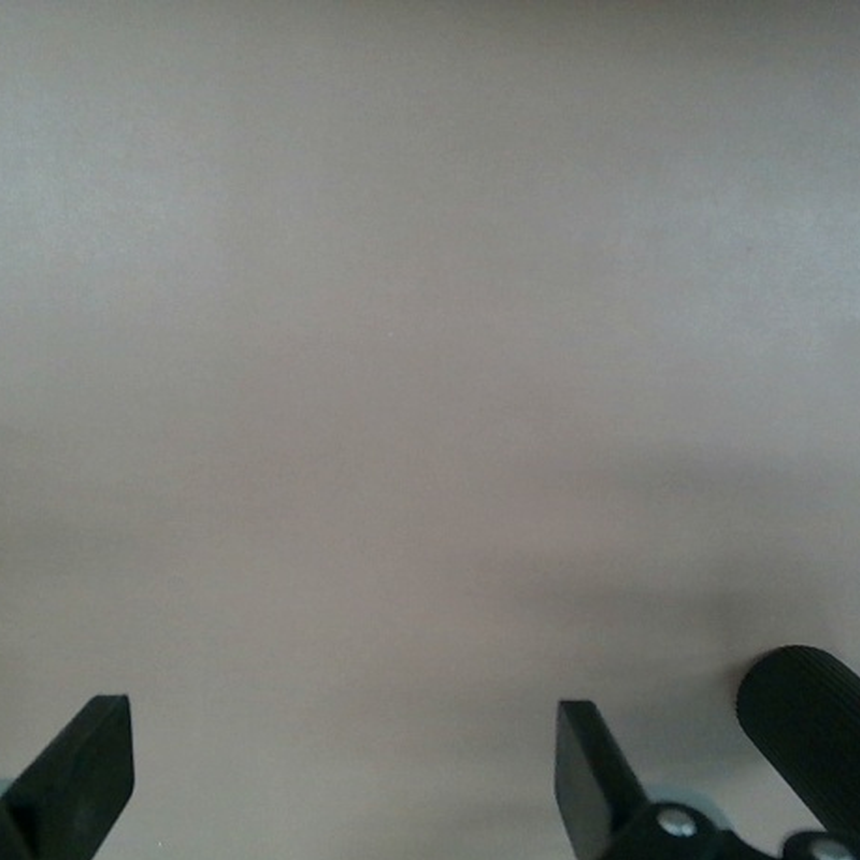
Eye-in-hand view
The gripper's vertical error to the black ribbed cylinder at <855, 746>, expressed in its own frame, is 0.17 m down.
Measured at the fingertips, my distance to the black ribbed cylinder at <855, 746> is 0.45 m.
